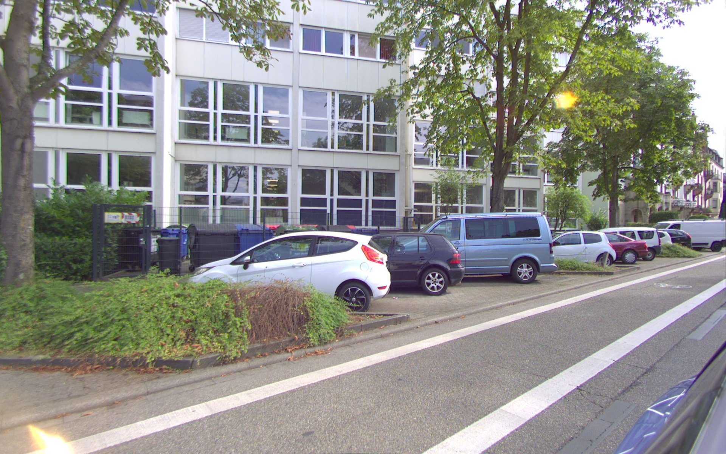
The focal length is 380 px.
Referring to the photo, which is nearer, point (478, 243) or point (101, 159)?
point (478, 243)

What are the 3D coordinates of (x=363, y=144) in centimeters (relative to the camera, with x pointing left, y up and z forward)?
(-27, 376, 1885)

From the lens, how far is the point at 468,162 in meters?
26.1

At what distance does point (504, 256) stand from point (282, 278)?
672cm

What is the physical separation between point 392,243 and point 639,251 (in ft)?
45.7

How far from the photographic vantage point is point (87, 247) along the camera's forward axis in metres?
9.26

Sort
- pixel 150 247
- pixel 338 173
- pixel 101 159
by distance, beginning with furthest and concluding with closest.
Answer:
pixel 338 173 → pixel 101 159 → pixel 150 247

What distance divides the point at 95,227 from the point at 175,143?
8.50 meters

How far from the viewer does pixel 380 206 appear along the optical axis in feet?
62.6

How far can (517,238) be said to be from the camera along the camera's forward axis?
10559 mm

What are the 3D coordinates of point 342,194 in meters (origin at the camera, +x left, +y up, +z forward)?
(0.76, 1.35, 18.63)

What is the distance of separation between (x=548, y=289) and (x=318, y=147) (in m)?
12.5

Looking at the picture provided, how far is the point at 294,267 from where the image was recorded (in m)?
6.66

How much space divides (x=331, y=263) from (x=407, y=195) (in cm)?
1757

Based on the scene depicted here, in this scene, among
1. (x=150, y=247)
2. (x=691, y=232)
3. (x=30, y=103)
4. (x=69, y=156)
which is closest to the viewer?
(x=30, y=103)

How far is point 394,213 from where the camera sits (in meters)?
19.3

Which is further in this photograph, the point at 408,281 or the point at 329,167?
the point at 329,167

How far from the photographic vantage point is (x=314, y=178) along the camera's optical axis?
22723 millimetres

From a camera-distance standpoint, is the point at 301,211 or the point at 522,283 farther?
the point at 301,211

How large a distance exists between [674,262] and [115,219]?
21375mm

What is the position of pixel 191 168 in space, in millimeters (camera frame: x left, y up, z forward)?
(8868, 2789, 19984)

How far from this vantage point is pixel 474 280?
10.9 metres

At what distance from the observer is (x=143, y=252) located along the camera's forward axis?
9.95 meters
